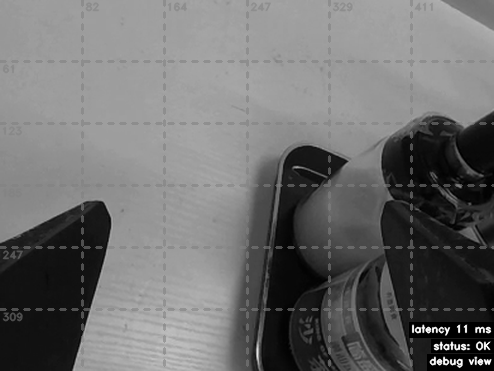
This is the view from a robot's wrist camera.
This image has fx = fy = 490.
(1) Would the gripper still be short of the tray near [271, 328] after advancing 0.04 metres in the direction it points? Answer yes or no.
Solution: no
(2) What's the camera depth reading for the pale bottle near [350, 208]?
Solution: Estimated at 0.268 metres.
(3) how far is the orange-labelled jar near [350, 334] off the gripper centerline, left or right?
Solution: Looks like 0.047 metres right.
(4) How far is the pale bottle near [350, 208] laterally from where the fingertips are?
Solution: 0.055 metres right.
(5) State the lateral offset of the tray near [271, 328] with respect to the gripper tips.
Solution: 0.012 metres right.
